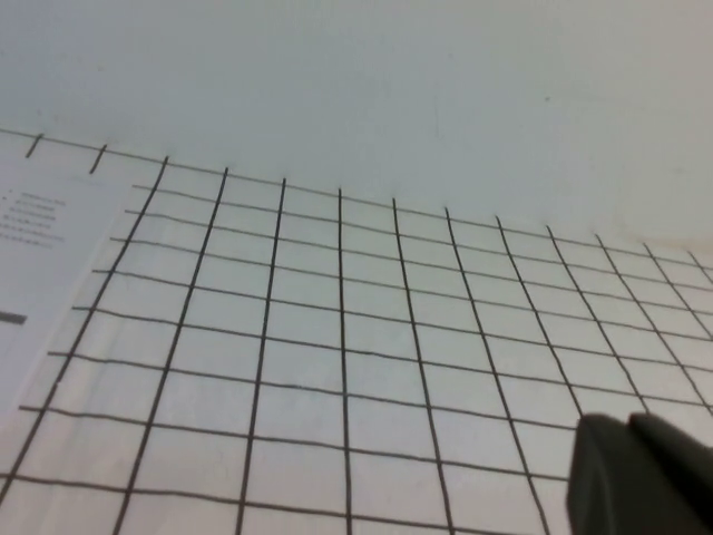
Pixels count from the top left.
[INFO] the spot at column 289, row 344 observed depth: 415 mm
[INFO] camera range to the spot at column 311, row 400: 380 mm
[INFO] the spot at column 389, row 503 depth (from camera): 335 mm
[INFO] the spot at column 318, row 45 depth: 531 mm
